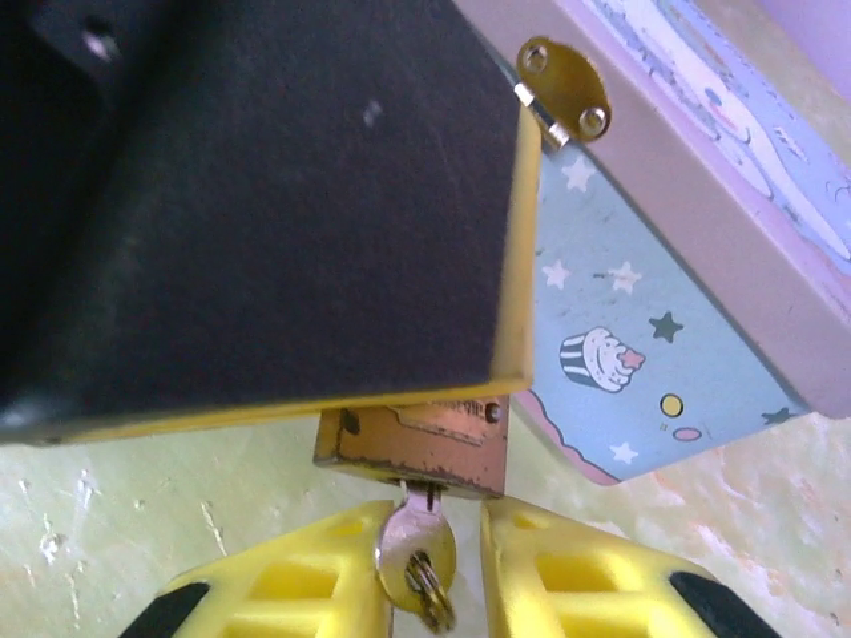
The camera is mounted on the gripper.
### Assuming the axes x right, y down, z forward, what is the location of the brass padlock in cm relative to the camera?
[0.3, 1.8, 7.5]

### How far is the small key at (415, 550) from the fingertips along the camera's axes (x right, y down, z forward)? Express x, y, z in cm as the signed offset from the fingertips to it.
[-0.4, -0.5, -2.2]

